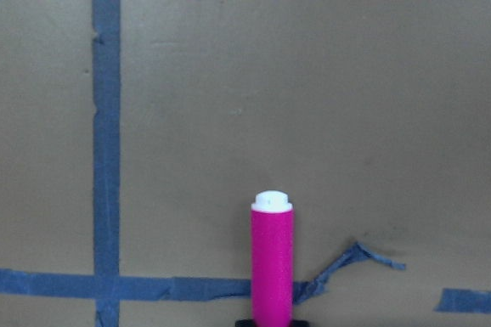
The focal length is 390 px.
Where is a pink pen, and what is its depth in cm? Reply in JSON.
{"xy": [272, 212], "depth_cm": 14.4}
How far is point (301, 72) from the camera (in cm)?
14.7
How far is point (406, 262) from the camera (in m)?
0.16
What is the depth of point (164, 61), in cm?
14.5
